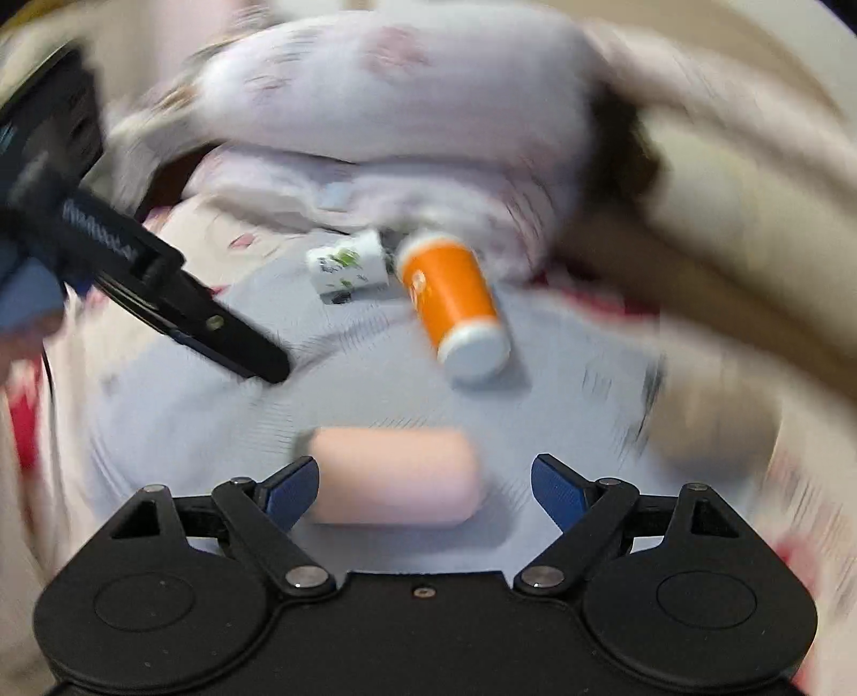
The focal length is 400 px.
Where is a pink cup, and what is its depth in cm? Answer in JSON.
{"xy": [391, 482], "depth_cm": 21.3}
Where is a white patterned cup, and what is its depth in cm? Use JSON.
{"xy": [348, 265], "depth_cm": 40.4}
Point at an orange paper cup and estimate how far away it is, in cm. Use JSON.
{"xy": [449, 294], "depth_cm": 33.7}
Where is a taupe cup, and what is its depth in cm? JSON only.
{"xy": [712, 423], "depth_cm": 23.5}
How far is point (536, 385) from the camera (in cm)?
34.5
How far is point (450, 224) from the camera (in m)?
0.421
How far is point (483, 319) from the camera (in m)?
0.316
